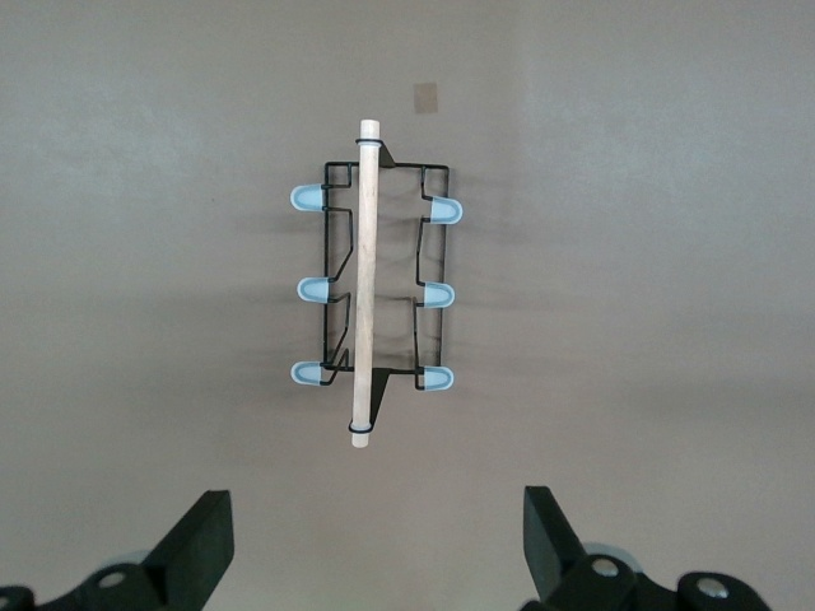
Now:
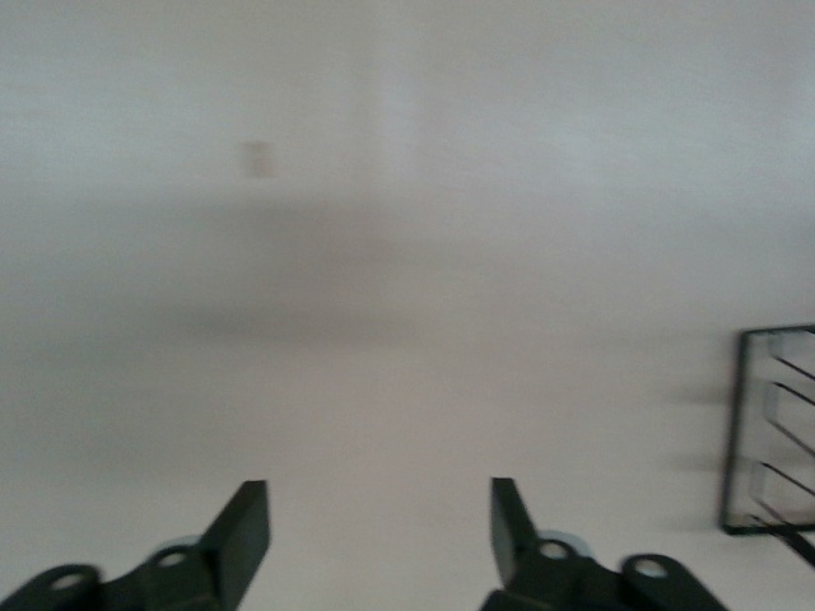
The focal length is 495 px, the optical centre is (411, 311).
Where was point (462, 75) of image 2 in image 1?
[600, 24]
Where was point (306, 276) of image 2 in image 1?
[460, 197]
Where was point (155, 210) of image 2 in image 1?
[335, 141]
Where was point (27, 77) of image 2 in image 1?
[243, 32]
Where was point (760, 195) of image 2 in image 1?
out of view
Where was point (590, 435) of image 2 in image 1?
[706, 345]
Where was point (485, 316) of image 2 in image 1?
[614, 232]
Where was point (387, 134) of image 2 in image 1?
[536, 73]
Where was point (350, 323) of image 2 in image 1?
[496, 240]
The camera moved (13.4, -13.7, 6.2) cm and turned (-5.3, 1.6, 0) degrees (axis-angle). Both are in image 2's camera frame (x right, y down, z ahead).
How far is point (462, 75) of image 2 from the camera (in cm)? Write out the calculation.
In image 1: (600, 24)
Lens distortion: small
With the camera's turn undone = (600, 24) rotated by (5.3, -1.6, 0) degrees = (595, -37)
Parallax in x = 595 - 462 = 133 px
Pixels from centre = 595 - 411 = 184 px
Depth = (focal length * move right - pixels from centre * move ahead) / parallax = (495 * 13.4 - 184 * 6.2) / 133 = (6633 - 1140.8) / 133 = 5492.2 / 133 = 41.3 cm
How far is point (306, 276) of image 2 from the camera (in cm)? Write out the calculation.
In image 1: (460, 197)
Lens distortion: small
With the camera's turn undone = (460, 197) rotated by (5.3, -1.6, 0) degrees = (447, 148)
Parallax in x = 447 - 306 = 141 px
Pixels from centre = 447 - 411 = 36 px
Depth = (focal length * move right - pixels from centre * move ahead) / parallax = (495 * 13.4 - 36 * 6.2) / 141 = (6633 - 223.2) / 141 = 6409.8 / 141 = 45.5 cm
